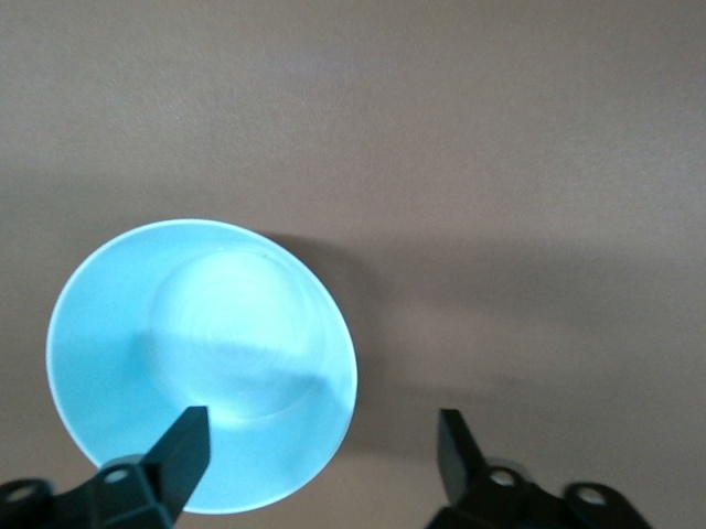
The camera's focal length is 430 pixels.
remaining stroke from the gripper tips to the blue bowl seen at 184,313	4.1 centimetres
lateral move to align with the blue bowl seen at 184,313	6.9 centimetres left
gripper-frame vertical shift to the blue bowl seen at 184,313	3.3 centimetres up
